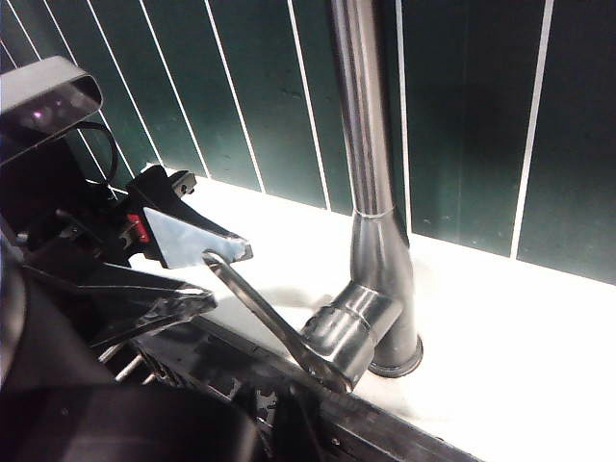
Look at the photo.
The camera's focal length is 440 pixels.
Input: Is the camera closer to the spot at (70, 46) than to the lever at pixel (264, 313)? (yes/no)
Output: no
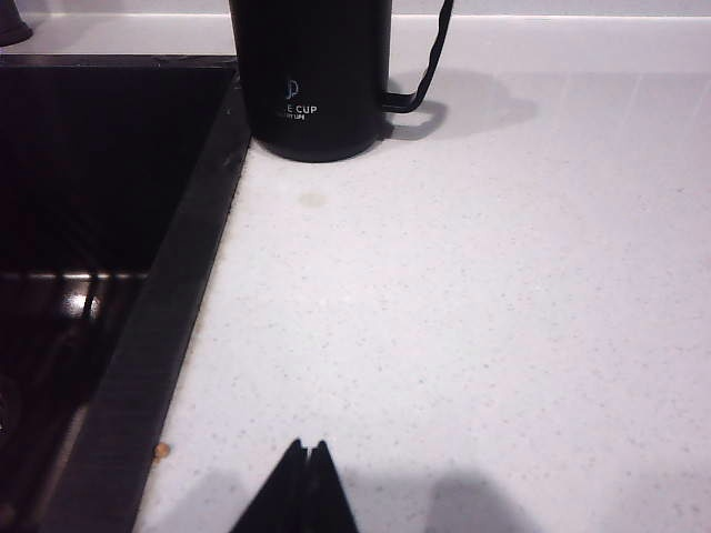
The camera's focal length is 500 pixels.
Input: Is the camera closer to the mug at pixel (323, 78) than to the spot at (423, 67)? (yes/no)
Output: yes
